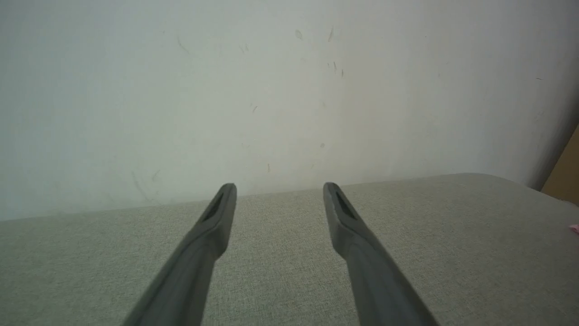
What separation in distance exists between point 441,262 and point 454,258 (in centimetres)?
2.0

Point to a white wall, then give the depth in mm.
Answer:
(271, 90), 431 mm

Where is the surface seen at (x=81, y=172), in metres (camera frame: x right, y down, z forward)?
(-0.396, -0.001, 0.410)

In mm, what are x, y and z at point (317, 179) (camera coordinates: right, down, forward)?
(70, 14, 548)

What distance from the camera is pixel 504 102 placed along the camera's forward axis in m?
0.598

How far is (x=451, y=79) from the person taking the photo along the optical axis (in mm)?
523

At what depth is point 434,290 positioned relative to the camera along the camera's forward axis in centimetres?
19.4

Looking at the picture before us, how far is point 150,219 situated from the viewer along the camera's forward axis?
0.293m

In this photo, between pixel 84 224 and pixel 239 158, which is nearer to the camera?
pixel 84 224

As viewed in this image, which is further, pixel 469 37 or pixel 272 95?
pixel 469 37

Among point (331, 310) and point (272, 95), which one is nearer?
point (331, 310)

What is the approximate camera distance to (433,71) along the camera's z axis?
0.502 m

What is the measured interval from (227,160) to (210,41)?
221 mm

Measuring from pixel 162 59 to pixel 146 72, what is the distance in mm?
35

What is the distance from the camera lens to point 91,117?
0.375 meters

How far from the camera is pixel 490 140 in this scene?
2.112 ft

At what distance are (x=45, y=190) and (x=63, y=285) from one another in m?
0.352

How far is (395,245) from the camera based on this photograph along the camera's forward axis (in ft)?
0.816
